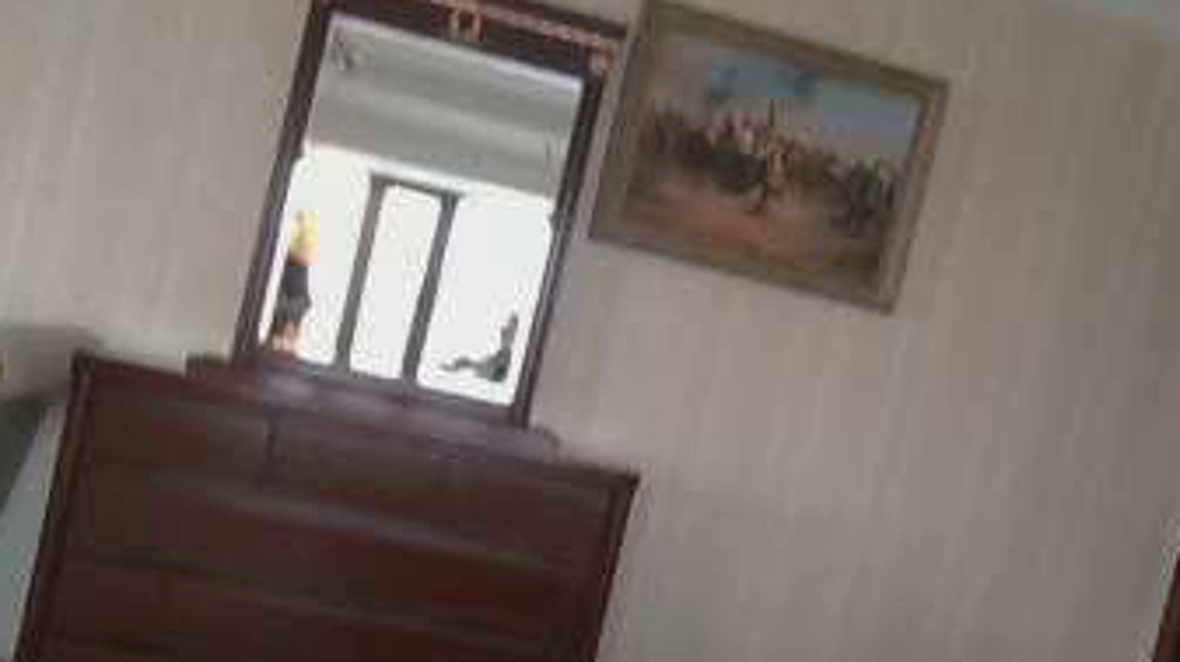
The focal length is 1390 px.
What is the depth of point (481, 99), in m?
3.257
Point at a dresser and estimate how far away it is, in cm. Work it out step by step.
Location: (397, 572)
Edges: (47, 526), (596, 636)
Size in the image = √((596 − 47)² + (636 − 526)²) = 560 px
Real size ≈ 113.2 cm
Distance from the camera = focal length × real size / size in the image = 1390 × 113.2 / 560 = 281.0 cm
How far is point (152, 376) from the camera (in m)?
2.778
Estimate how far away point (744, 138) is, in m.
3.422
